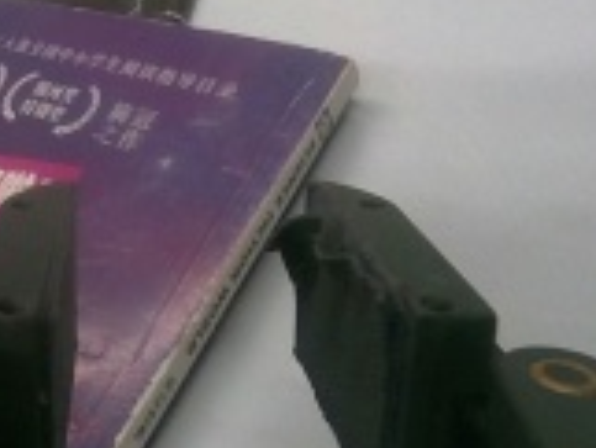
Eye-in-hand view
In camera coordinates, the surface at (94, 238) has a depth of 16.6 cm.
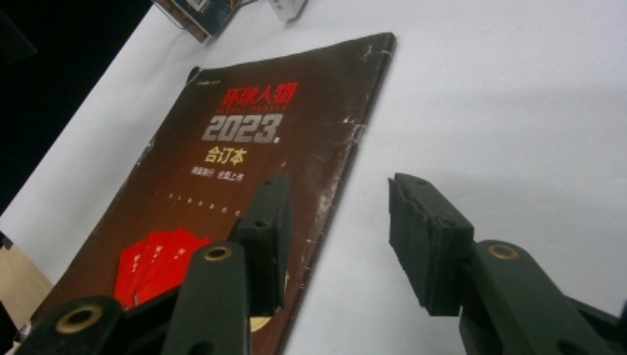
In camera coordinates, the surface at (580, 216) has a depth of 11.0 cm.
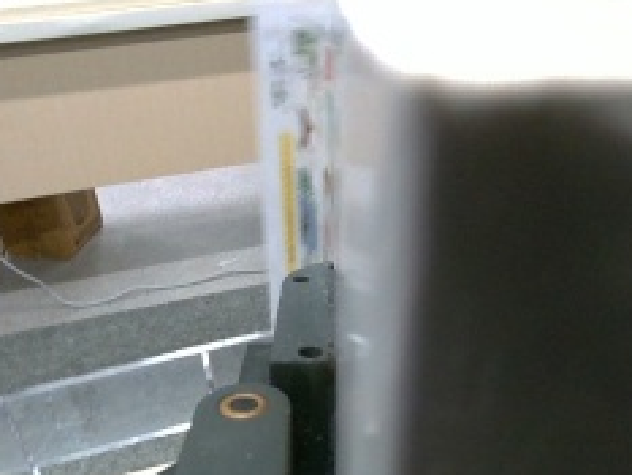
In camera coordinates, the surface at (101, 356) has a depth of 138.7 cm.
